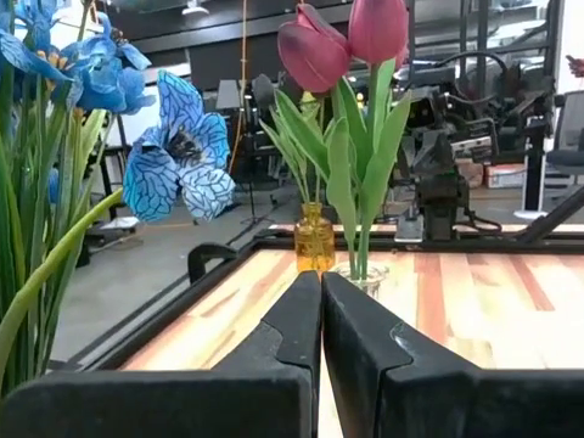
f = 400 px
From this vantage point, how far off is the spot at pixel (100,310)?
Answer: Looks like 2676 millimetres.
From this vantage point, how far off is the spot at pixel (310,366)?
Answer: Looks like 60 millimetres.
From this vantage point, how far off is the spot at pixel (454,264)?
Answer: Looks like 679 millimetres.
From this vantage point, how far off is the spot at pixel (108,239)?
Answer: Looks like 4209 millimetres.
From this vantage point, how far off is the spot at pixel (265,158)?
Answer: Looks like 5392 millimetres.
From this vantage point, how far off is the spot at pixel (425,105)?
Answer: Looks like 562 millimetres.
